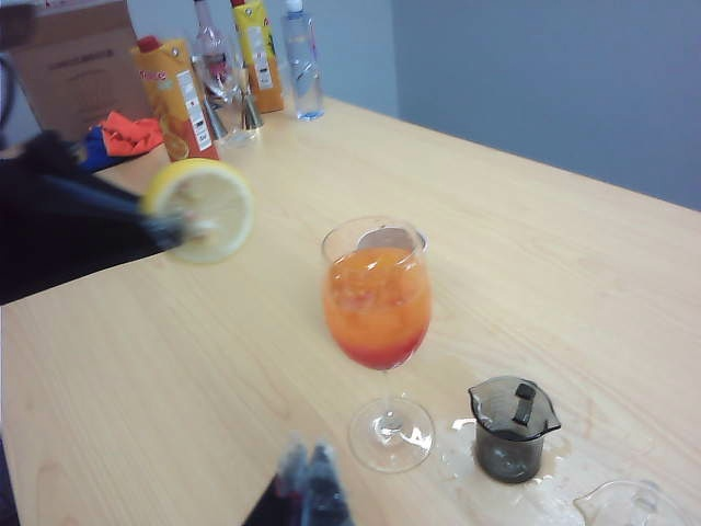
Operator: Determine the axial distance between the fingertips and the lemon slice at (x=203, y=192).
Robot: Around 16.6 centimeters
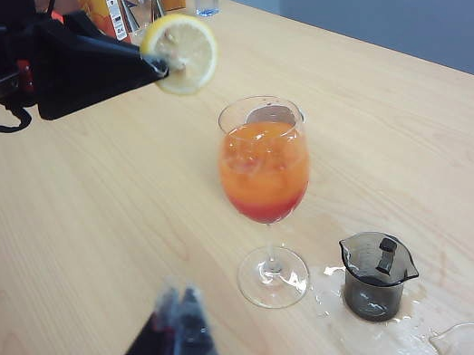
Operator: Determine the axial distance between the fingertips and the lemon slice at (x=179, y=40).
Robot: Around 20.5 centimeters
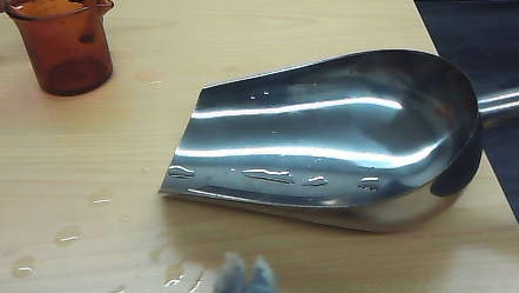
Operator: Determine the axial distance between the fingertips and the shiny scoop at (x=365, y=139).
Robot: Around 16.6 centimeters
